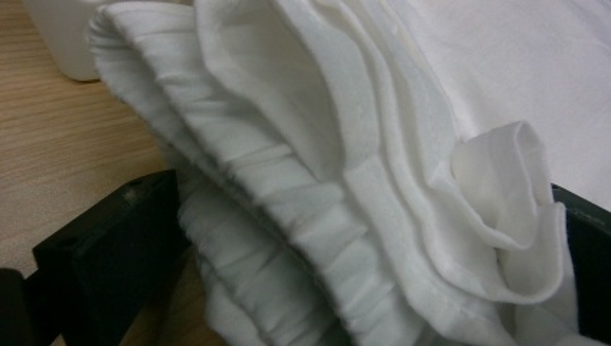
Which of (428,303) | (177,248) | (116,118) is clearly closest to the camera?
(428,303)

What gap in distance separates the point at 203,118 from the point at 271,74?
16 millimetres

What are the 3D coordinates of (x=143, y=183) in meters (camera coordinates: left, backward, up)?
(0.038, -0.073, -0.002)

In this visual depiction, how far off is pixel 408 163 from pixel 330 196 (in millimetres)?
17

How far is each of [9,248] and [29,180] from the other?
0.02m

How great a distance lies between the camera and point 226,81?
0.06 metres

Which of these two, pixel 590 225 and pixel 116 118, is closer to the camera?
pixel 590 225

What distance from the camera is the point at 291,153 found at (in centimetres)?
5.9

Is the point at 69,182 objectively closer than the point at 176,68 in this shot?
No

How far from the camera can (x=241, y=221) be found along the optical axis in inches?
2.69

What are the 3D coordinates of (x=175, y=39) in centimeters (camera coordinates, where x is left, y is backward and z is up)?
(2.7, -6.3, 2.7)

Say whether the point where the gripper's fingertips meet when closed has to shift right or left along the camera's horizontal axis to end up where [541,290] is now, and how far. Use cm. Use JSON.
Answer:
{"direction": "right", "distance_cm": 3.3}

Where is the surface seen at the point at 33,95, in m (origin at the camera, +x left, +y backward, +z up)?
(0.085, -0.098, 0.024)

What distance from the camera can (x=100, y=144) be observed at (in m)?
0.10

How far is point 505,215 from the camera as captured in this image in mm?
63

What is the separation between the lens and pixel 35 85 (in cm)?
9.9

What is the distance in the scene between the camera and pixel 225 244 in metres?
0.07

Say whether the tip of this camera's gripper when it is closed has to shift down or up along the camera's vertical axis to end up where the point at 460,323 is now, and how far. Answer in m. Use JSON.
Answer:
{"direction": "down", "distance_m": 0.020}

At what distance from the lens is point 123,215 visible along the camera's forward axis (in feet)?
0.20

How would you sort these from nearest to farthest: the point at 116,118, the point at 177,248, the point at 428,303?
the point at 428,303
the point at 177,248
the point at 116,118

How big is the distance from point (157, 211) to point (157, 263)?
0.01 m

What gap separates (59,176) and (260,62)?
0.237ft

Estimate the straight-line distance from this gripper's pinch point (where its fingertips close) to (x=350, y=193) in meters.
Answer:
0.06

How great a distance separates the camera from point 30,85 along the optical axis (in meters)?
0.10

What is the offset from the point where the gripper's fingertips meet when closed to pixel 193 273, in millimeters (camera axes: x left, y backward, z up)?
(40, 28, -20)
